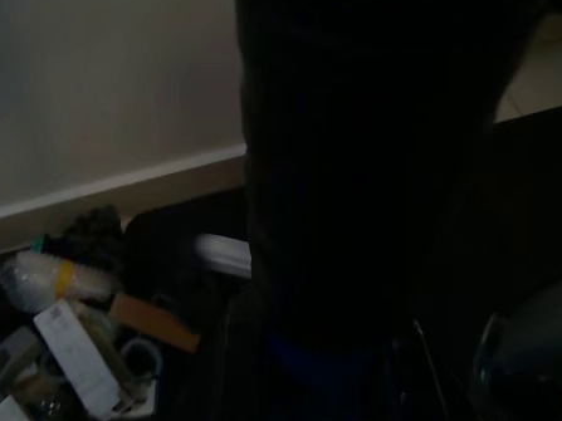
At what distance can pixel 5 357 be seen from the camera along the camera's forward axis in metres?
0.63

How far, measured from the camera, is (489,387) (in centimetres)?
40.1

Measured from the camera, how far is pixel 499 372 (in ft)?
1.25

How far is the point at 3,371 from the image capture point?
0.62 metres

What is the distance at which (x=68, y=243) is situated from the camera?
73.8 cm

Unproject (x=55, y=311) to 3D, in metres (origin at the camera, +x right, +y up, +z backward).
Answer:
(-0.292, -0.131, -0.639)

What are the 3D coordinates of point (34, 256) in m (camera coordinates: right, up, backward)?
(-0.320, -0.061, -0.643)

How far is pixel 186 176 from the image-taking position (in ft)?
2.45

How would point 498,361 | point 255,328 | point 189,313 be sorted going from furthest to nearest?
point 189,313 > point 498,361 > point 255,328

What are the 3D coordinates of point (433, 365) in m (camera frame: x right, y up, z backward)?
(0.023, -0.023, -0.074)

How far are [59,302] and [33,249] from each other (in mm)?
138

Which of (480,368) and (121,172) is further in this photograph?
(121,172)

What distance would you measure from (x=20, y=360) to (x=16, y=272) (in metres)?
0.11

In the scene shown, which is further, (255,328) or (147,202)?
(147,202)

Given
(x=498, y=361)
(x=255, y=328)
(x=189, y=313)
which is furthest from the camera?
(x=189, y=313)

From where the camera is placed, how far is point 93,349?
619 millimetres

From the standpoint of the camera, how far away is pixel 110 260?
70.9 centimetres

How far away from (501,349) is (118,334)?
0.48 m

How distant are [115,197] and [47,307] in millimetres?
181

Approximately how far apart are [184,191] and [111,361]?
0.891 ft

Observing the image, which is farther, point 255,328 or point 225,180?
point 225,180

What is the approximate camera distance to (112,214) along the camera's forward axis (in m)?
0.74

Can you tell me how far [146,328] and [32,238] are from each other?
0.818ft
